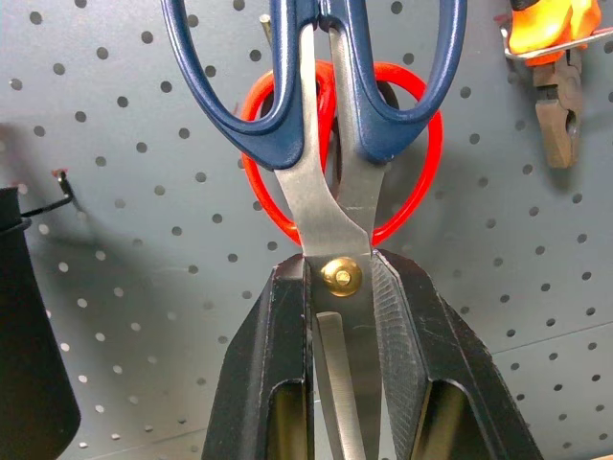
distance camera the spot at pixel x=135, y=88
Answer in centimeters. ~20.9 cm
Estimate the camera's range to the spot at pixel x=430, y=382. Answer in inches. ~2.4 in
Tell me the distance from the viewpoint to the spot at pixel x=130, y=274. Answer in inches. ~9.5 in
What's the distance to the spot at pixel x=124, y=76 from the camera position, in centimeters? ~20.7 cm
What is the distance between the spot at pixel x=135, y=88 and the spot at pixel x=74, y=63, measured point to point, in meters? ~0.035 m
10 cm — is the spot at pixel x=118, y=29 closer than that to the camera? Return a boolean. false
